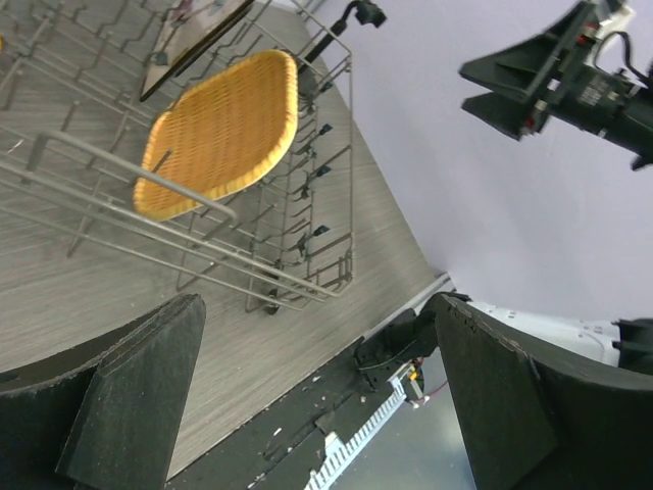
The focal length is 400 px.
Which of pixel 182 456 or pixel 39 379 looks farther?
pixel 182 456

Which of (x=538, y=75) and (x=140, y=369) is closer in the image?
(x=140, y=369)

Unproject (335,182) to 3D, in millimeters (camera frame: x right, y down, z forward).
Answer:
(15, -125, 775)

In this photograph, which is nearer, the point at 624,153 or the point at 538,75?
the point at 538,75

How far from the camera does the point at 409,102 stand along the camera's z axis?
34.85 inches

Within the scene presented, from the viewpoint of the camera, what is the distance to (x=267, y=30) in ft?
2.699

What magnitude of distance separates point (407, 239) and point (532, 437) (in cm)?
81.2

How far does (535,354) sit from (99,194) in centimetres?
47.1

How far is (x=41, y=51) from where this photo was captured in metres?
0.454

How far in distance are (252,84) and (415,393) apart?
54.4 centimetres

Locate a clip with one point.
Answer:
(359,13)

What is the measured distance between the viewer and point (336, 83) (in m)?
0.939

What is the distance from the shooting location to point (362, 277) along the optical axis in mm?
718

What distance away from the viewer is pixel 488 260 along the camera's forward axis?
2.832 feet

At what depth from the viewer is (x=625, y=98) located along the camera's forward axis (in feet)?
1.274

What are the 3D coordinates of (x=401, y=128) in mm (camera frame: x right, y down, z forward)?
(168, -271, 910)

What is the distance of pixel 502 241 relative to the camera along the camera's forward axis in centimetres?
83.5

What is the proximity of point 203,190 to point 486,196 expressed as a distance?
2.097 feet
